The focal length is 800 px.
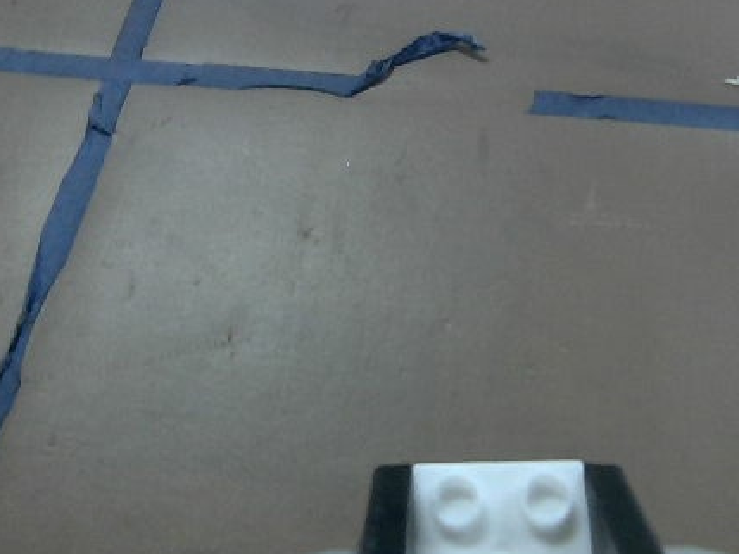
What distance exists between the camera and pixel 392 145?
250 millimetres

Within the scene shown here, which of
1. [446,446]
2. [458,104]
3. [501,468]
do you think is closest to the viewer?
[501,468]

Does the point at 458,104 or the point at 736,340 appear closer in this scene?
the point at 736,340

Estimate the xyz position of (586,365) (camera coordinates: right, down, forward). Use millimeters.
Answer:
(58, 24, 212)

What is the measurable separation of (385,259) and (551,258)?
48 millimetres

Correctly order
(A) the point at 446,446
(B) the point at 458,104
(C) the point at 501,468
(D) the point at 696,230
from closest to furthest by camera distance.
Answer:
(C) the point at 501,468 → (A) the point at 446,446 → (D) the point at 696,230 → (B) the point at 458,104

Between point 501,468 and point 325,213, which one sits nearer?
point 501,468

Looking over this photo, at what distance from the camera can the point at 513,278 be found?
22.5 centimetres

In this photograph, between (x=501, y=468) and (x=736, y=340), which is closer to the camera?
(x=501, y=468)

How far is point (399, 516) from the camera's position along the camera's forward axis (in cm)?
14.0

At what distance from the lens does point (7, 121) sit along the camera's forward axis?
0.260 meters

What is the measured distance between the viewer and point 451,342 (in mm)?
217

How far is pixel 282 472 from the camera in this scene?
0.204 m

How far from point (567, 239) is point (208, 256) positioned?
0.341 ft

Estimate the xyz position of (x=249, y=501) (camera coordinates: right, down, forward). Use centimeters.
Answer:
(-2.9, 5.4, 20.1)

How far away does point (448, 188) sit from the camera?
241 mm

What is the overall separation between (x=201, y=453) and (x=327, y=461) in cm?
3.1

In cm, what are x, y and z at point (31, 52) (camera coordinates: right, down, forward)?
(-11.2, -7.5, 27.4)

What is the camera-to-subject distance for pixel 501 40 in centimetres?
26.9

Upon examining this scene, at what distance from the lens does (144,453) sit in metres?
0.208

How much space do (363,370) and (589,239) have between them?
0.251ft

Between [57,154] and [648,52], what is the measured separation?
7.70 inches

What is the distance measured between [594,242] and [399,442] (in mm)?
82
